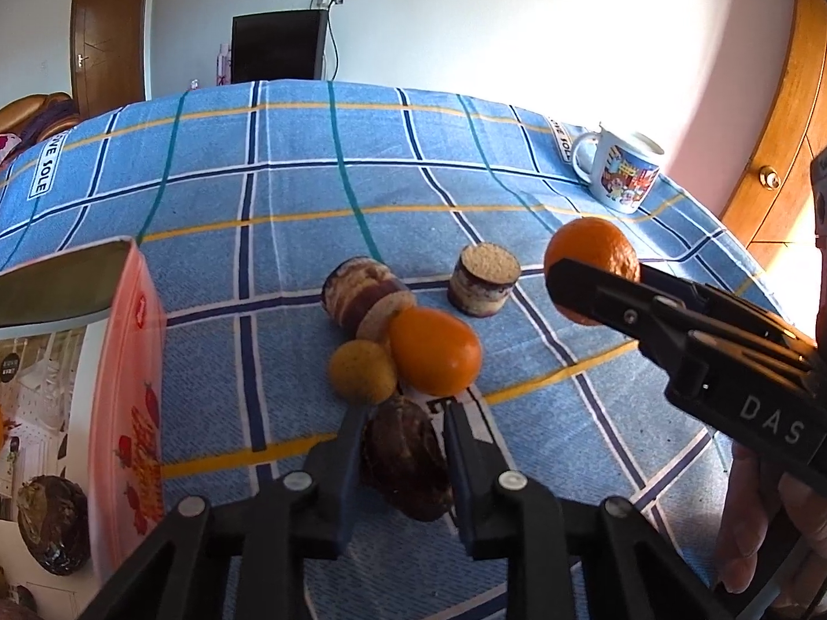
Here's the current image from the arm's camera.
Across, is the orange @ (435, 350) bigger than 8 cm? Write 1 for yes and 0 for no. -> 0
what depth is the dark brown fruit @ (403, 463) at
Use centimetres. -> 10.1
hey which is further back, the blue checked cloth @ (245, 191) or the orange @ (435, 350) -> blue checked cloth
